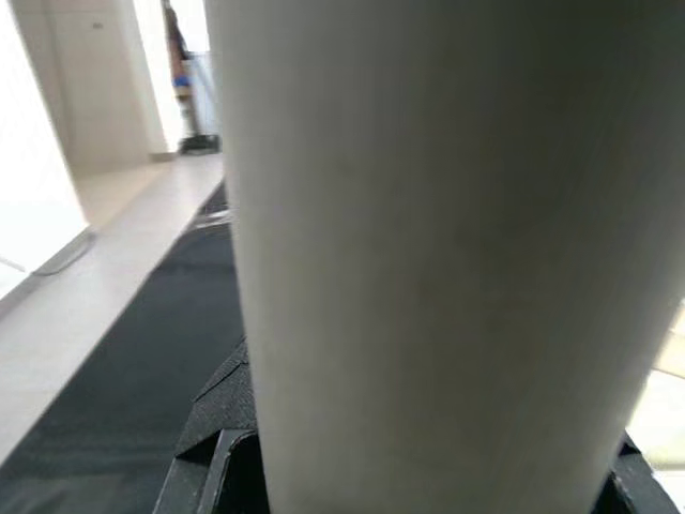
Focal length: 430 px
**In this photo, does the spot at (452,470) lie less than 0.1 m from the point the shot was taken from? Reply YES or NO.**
YES.

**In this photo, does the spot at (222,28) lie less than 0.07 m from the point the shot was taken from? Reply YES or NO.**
YES.

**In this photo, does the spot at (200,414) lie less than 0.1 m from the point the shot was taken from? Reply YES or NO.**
YES.

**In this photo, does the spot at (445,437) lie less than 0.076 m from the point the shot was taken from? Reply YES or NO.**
YES.

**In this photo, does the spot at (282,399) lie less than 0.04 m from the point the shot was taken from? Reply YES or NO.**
NO.

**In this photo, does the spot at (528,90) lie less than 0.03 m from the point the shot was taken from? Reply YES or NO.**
NO.

